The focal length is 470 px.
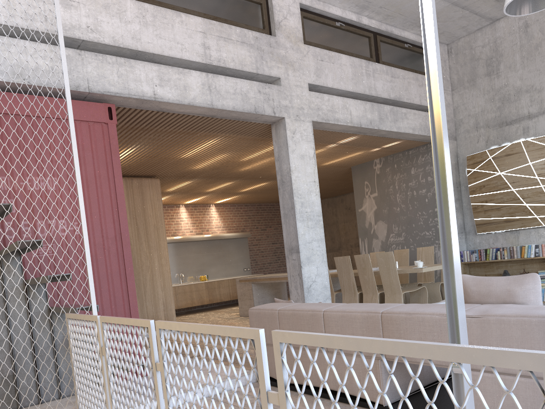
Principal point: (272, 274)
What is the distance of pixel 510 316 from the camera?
272 cm

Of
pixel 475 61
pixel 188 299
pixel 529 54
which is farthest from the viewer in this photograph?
pixel 188 299

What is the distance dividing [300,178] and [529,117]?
4.57 metres

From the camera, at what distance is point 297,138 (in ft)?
22.2

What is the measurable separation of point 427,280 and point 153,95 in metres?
5.75

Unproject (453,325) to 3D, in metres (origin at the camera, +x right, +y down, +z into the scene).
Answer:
(0.89, 0.25, 2.29)

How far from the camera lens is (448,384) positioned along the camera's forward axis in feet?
12.9

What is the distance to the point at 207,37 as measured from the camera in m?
5.92

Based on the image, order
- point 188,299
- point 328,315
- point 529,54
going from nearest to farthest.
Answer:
point 328,315
point 529,54
point 188,299

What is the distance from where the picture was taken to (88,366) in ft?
11.3

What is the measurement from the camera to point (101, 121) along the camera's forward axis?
5163 mm

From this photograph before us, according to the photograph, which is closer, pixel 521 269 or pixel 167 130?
pixel 167 130

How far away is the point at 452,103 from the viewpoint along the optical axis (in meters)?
9.32

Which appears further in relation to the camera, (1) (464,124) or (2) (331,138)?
(1) (464,124)

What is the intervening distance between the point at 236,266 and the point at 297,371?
423 inches

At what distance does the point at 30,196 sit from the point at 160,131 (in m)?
2.48

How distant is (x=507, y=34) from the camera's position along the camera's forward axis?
8.37m

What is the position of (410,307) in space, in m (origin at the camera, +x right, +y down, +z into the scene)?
(1.02, 0.24, 3.45)

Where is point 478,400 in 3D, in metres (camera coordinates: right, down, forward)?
(1.28, 0.78, 2.91)

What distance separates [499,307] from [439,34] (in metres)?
7.72

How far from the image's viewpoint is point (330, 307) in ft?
13.2

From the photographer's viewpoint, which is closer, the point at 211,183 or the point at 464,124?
the point at 464,124

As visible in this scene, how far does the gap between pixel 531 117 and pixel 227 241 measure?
903 centimetres
